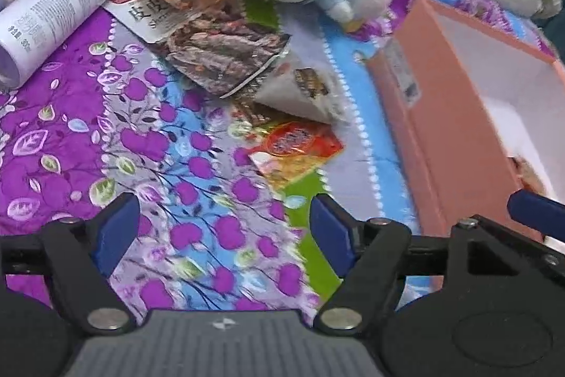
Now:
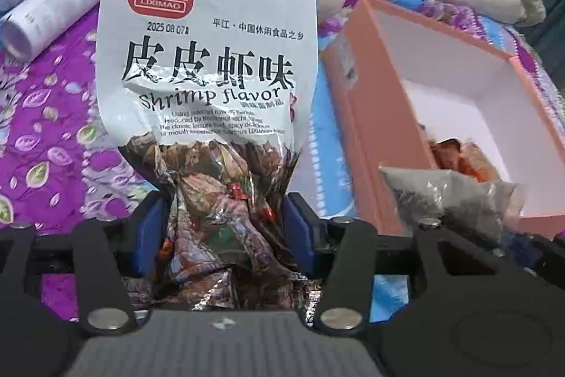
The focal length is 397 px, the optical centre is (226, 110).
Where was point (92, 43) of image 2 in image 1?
[97, 59]
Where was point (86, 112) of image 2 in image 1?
[100, 159]
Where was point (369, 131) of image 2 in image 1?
[439, 161]
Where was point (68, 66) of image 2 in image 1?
[69, 93]
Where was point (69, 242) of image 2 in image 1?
on the gripper
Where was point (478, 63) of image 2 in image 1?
[523, 68]
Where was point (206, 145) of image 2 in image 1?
hidden
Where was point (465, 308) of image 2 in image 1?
on the gripper
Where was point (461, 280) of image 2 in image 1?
on the gripper
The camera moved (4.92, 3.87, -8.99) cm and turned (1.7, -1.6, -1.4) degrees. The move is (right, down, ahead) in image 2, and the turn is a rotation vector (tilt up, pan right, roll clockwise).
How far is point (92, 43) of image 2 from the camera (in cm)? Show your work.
In image 1: (97, 59)
Lens distortion: too large to triangulate
Depth by eye ≈ 42.6 cm
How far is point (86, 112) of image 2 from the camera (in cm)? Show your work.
In image 1: (100, 159)
Lens distortion: too large to triangulate
Depth by eye ≈ 36.2 cm
